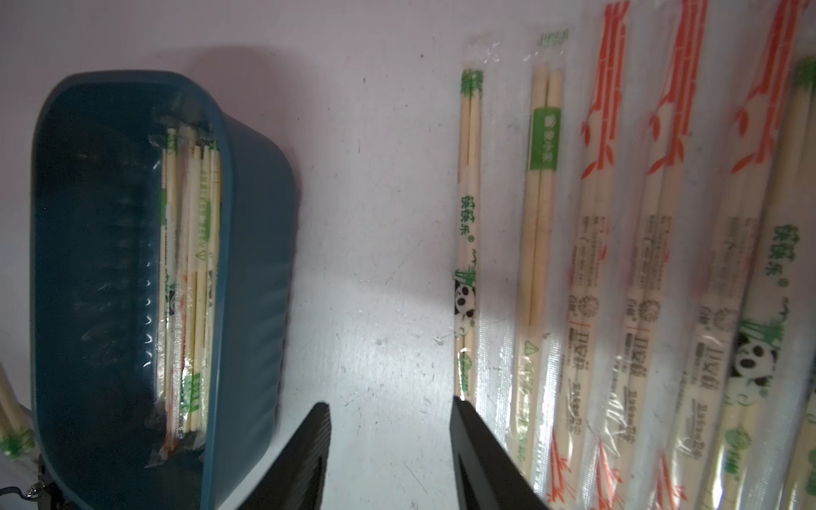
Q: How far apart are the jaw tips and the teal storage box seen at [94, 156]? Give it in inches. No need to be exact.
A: 10 inches
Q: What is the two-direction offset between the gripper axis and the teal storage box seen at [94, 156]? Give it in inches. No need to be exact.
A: 8 inches to the left and 2 inches up
